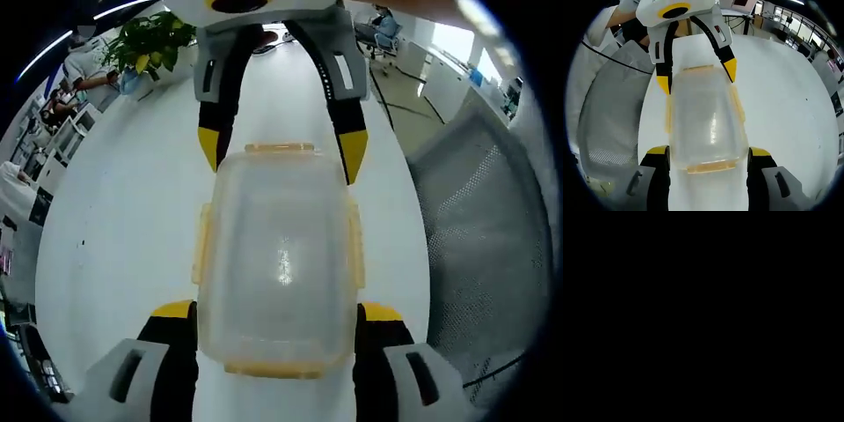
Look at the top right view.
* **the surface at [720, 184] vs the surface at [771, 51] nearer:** the surface at [720, 184]
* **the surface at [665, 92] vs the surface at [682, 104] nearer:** the surface at [665, 92]
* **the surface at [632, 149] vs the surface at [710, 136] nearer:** the surface at [710, 136]
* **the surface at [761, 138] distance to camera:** 17 cm
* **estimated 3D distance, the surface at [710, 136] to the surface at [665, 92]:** 11 cm
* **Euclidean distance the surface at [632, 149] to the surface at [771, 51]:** 70 cm
